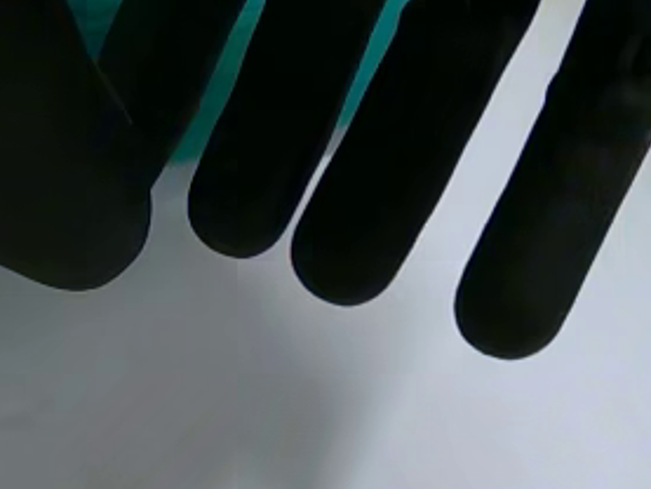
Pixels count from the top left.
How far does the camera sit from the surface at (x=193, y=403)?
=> 16.4 centimetres.
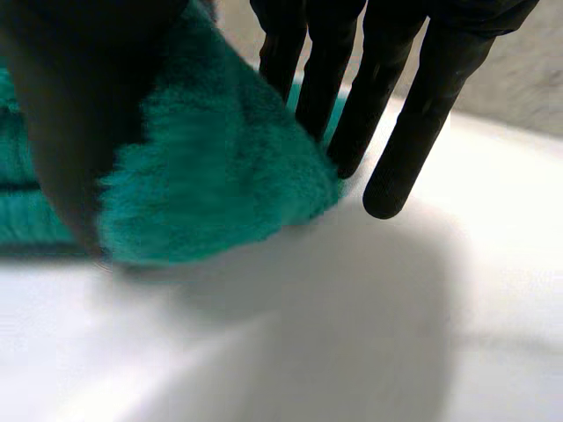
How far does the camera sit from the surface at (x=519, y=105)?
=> 49.7 centimetres.
